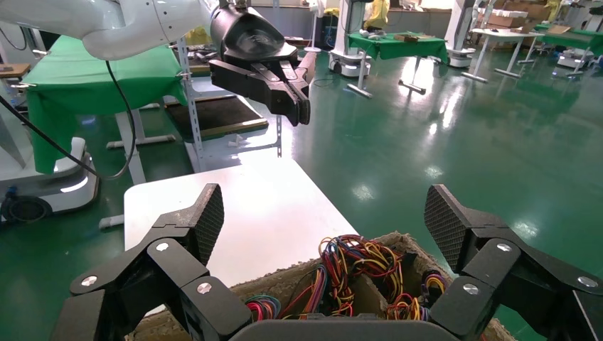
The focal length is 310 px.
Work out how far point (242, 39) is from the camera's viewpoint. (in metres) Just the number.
0.328
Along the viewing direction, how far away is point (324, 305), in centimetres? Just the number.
40.7
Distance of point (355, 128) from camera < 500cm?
Yes.
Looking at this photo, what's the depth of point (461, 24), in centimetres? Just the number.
456.4
